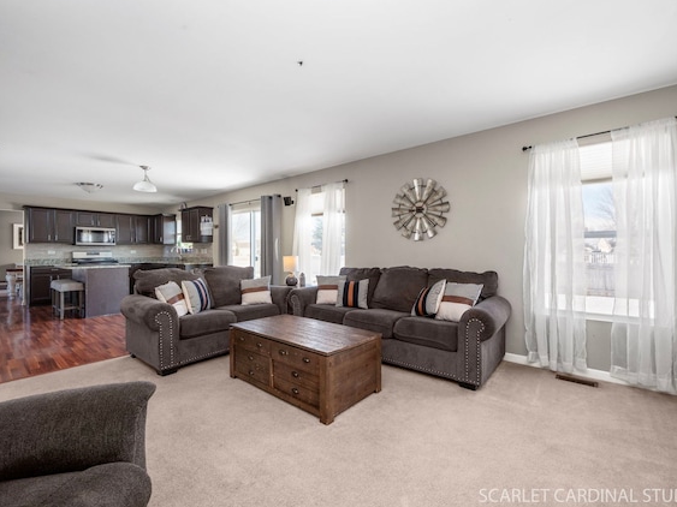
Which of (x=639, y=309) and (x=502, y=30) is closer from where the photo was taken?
(x=502, y=30)

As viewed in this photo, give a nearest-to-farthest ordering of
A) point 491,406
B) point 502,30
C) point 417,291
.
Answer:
point 502,30 < point 491,406 < point 417,291

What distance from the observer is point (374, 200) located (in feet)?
15.3

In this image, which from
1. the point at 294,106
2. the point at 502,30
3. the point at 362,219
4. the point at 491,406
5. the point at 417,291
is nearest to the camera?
the point at 502,30

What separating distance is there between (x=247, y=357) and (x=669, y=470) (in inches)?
114

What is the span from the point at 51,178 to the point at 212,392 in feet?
18.2

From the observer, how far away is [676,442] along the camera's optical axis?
2.03 metres

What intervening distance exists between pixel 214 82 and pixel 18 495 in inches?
105

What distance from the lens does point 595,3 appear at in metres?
1.80

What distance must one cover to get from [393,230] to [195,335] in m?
2.74

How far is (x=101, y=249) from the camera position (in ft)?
27.9

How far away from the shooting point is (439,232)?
4015 millimetres

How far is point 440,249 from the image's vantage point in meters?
4.00

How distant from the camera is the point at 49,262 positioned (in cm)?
763

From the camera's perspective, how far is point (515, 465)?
72.2 inches

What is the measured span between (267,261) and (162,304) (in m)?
2.83

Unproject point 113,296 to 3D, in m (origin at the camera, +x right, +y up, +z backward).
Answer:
(-4.23, -0.80, -6.19)

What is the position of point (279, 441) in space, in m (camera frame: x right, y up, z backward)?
(-0.37, -1.19, -2.08)

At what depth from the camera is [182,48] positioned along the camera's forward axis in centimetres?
219

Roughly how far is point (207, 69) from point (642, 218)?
3.73 meters

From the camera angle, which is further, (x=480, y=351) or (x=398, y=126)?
(x=398, y=126)

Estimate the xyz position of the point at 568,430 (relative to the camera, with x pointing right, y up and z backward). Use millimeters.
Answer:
(1543, -1189, -2181)

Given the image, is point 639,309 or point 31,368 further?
point 31,368
